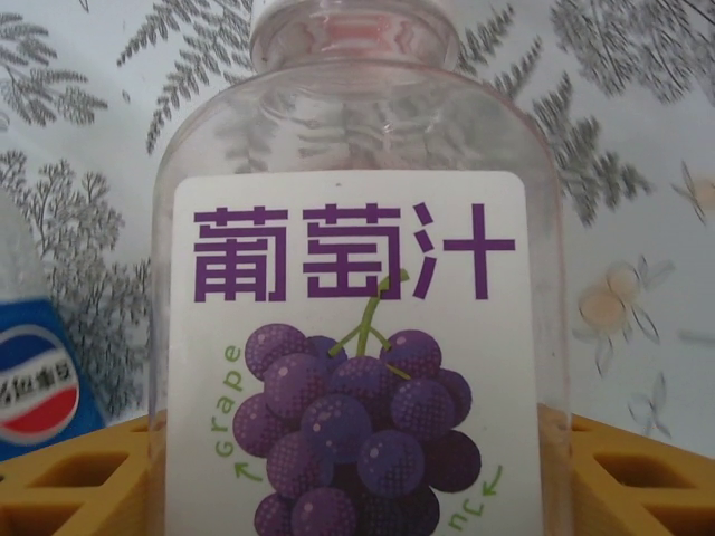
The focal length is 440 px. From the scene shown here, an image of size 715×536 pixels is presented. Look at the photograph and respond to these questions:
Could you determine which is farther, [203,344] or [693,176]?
[693,176]

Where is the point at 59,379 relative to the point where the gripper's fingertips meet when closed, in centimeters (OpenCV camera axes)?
(-7.5, -0.6, 1.6)

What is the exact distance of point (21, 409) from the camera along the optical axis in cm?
9.8

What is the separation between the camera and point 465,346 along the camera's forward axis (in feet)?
0.198

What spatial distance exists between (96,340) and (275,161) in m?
0.101

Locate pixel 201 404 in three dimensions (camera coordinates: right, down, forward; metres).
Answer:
(-0.022, 0.019, 0.060)

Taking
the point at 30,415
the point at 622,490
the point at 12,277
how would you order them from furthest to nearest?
the point at 12,277 > the point at 30,415 > the point at 622,490

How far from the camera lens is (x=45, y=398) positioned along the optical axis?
0.341 feet

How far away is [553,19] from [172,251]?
0.124 metres

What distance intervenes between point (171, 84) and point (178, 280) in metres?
0.094

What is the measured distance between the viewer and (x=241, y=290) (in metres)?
0.062

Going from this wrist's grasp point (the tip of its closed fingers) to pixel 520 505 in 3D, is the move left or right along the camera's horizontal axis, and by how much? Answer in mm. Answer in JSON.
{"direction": "right", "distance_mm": 21}

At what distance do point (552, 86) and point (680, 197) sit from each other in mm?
48

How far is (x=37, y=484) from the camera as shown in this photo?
64 mm

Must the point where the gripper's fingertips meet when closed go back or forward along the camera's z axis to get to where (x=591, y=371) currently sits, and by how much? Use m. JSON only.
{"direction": "forward", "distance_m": 0.031}

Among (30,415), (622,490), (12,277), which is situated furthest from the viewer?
(12,277)

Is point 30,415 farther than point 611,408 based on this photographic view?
No

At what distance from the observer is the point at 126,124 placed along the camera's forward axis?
0.131m

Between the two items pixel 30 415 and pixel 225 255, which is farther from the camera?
pixel 30 415

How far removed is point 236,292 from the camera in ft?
0.202

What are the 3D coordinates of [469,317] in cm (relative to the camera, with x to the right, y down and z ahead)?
(1.5, 0.7, 6.1)

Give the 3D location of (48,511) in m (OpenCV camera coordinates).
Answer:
(-0.042, 0.033, 0.059)

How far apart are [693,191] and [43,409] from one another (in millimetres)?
179

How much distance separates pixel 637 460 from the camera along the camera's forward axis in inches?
2.80

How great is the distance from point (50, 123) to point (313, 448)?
133 millimetres

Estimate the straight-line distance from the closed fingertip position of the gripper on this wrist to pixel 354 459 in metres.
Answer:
0.036

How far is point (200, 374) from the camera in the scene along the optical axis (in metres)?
0.061
